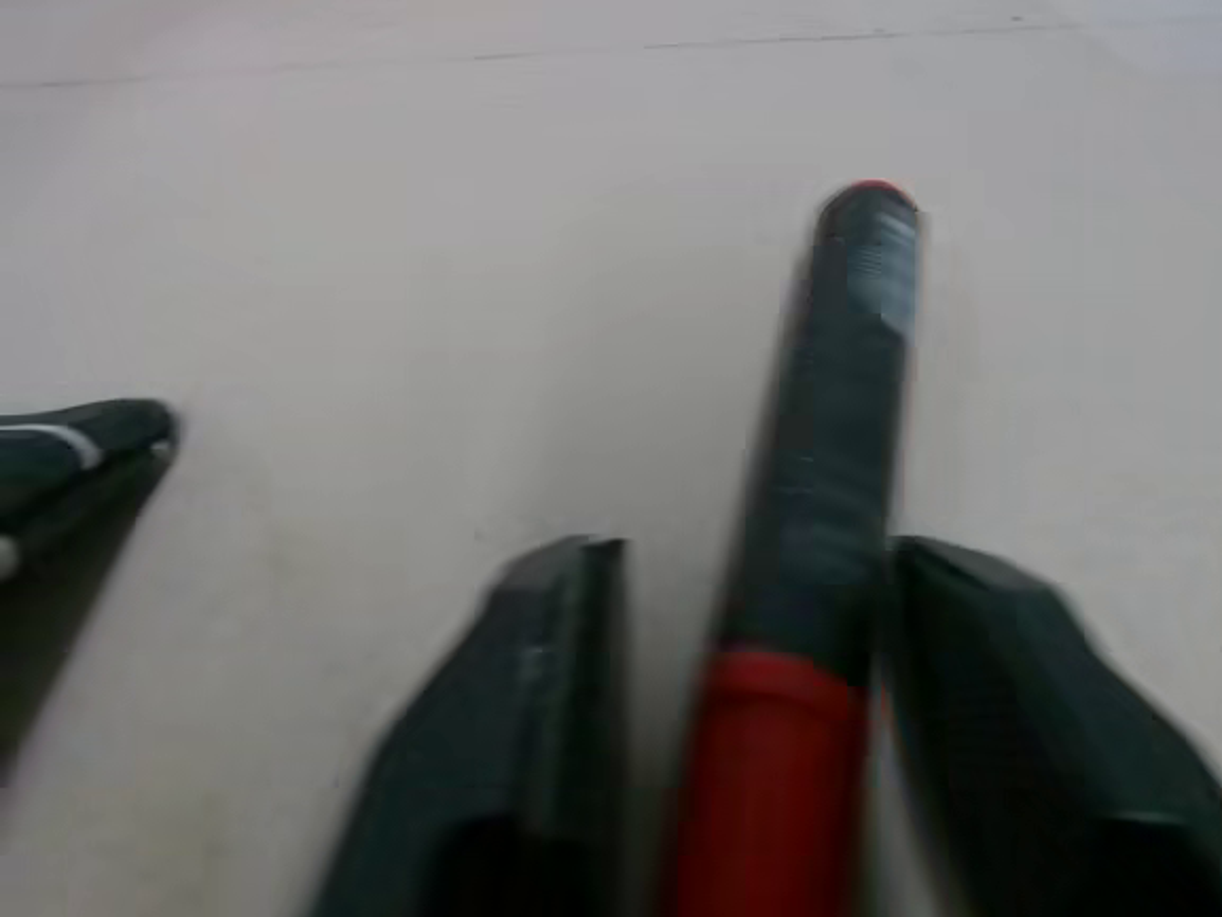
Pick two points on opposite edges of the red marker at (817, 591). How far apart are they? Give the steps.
True size ≈ 1.6 cm
Opposite edges: (726, 579), (877, 600)
Size in pixels = sqrt((877 - 726)^2 + (600 - 579)^2) = 152 px
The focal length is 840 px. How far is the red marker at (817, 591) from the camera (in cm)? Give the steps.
Depth = focal length * true size / size in pixels = 840 * 1.6 / 152 = 8.8 cm
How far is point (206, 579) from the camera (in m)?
0.106
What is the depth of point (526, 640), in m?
0.069
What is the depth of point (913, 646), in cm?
8.5
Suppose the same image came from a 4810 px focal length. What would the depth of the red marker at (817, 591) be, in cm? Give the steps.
Depth = focal length * true size / size in pixels = 4810 * 1.6 / 152 = 50.6 cm
